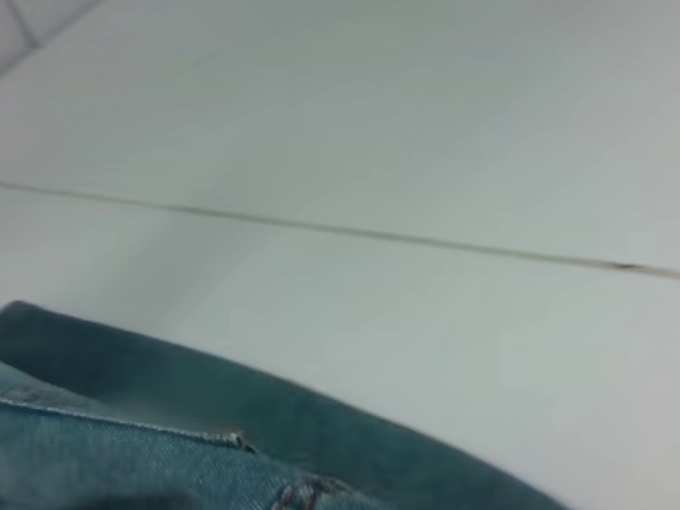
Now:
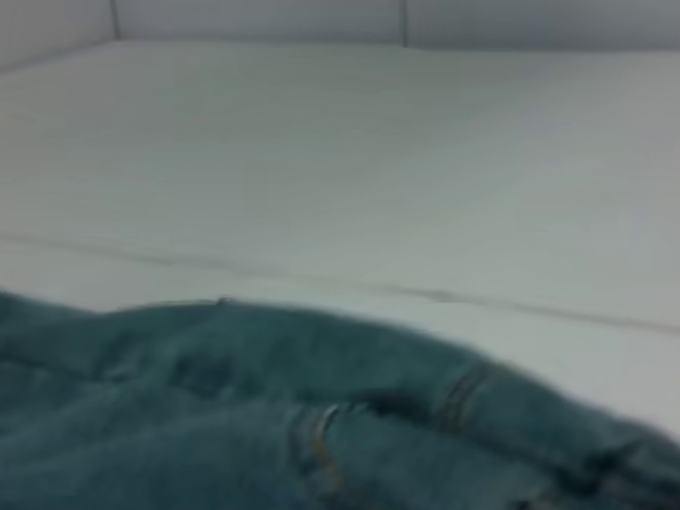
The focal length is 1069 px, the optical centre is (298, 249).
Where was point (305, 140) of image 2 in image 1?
[476, 7]
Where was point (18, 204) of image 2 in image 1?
[198, 153]
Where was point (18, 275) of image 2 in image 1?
[207, 262]
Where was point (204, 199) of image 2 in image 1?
[375, 122]
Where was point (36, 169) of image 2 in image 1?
[210, 94]
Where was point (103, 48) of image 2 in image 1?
out of view
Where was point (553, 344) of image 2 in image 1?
out of view
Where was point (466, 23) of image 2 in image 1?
out of view
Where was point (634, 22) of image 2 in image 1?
out of view
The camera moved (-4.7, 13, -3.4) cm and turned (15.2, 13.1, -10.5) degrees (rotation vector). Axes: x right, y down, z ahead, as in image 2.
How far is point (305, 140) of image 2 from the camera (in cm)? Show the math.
Match in image 1: (476, 7)
Lens distortion: small
With the camera's turn undone = (476, 7) rotated by (-15.2, -13.1, 10.5) degrees = (243, 309)
Disparity in y = 309 - 140 = 169 px
Pixels from centre = 309 - 249 = 60 px
Depth = (focal length * move down - pixels from centre * move ahead) / disparity = (1069 * 13 - 60 * (-3.4)) / 169 = (13897 - (-204)) / 169 = 14101 / 169 = 83.4 cm
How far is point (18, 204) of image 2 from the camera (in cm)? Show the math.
Match in image 1: (198, 153)
Lens distortion: small
With the camera's turn undone = (198, 153) rotated by (-15.2, -13.1, 10.5) degrees = (-67, 399)
Disparity in y = 399 - 204 = 195 px
Pixels from centre = 399 - 249 = 150 px
Depth = (focal length * move down - pixels from centre * move ahead) / disparity = (1069 * 13 - 150 * (-3.4)) / 195 = (13897 - (-510)) / 195 = 14407 / 195 = 73.9 cm
